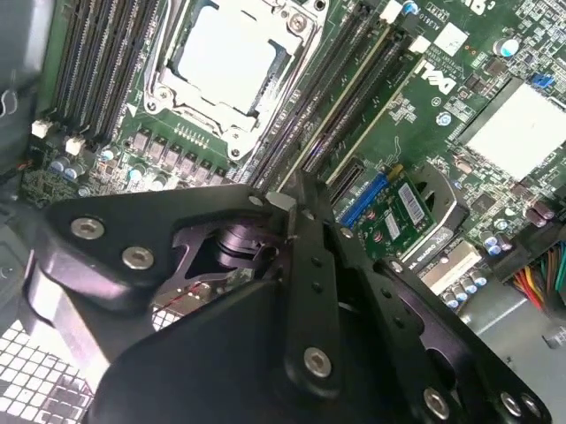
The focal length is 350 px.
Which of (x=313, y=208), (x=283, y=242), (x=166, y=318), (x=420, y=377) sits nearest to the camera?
(x=420, y=377)

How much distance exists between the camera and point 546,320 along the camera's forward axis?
21.2cm

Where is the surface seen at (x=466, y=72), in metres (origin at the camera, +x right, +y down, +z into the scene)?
(0.099, -0.073, 0.186)

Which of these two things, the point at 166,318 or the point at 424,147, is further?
the point at 166,318

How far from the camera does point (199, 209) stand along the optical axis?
97mm

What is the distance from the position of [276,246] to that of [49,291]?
66mm

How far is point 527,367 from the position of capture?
0.210 meters

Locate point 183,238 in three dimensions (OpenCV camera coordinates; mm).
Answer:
(-26, 8, 94)

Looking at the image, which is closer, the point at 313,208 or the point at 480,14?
the point at 313,208

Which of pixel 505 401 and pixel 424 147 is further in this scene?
pixel 424 147

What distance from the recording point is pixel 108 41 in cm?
18.5

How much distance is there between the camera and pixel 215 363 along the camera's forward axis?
0.063 meters

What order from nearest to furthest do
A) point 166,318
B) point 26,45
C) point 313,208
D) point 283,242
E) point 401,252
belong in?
point 283,242, point 313,208, point 401,252, point 26,45, point 166,318

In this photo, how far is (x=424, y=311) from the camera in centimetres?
10.6

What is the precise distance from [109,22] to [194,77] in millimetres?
52

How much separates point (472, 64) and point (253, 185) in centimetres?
14.2

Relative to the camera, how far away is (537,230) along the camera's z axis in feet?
0.736

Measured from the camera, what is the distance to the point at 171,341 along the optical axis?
6.3cm

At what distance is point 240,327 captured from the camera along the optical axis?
72 mm

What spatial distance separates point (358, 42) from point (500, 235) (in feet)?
0.522

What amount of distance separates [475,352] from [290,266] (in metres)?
0.056

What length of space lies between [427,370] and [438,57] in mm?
166

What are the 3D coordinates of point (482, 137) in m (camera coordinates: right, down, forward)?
(0.112, -0.040, 0.193)
